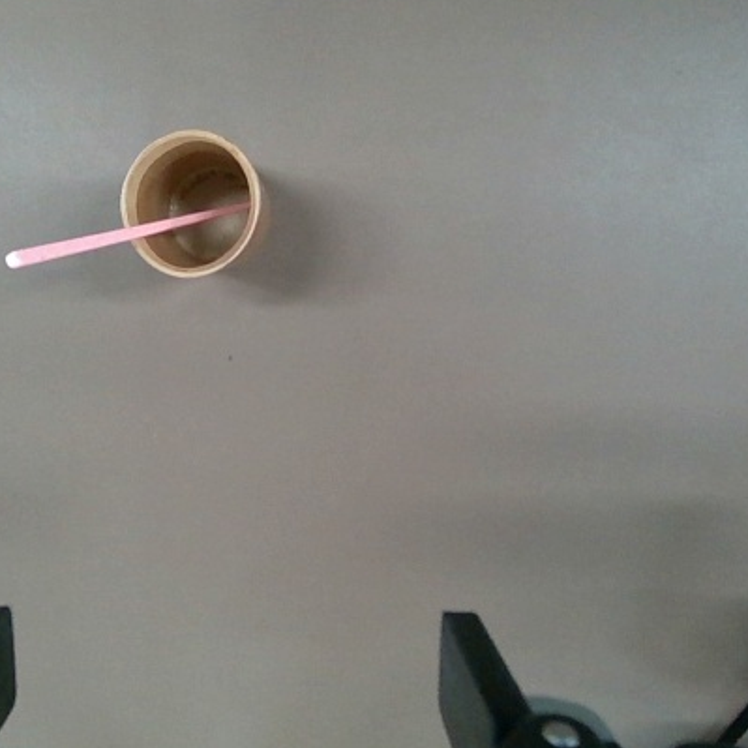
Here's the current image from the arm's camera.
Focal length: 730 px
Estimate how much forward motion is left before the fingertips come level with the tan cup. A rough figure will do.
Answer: 34 centimeters.
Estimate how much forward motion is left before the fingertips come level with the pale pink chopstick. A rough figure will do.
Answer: 23 centimeters.
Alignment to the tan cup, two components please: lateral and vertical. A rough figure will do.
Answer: Left: 5 centimeters and up: 15 centimeters.
